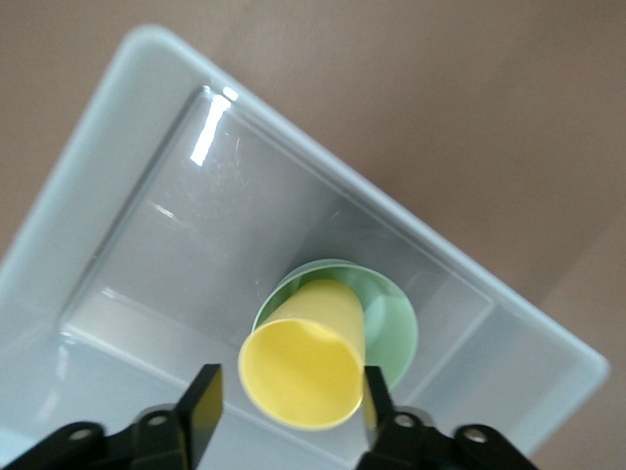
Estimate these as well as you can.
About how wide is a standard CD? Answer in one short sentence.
A standard CD is about 12 centimeters wide.
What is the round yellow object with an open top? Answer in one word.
Cup
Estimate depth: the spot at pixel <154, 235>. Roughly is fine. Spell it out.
two hundred eighty millimetres
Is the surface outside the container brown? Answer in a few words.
Yes, it is brown.
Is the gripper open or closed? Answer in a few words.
It is open.
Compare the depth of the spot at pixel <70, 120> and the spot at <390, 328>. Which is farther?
the spot at <390, 328>
